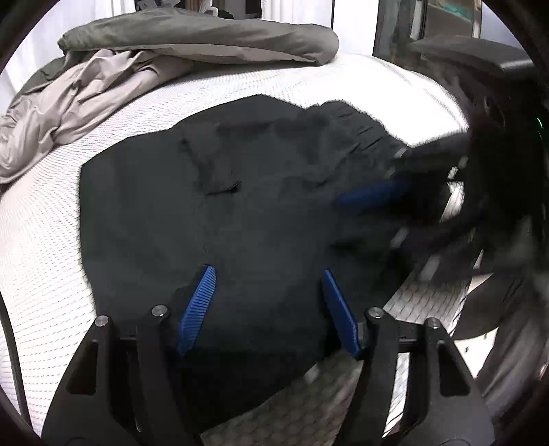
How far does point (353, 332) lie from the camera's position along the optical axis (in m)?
0.07

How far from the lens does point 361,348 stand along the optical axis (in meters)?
0.06

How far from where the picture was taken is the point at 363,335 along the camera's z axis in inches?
2.66
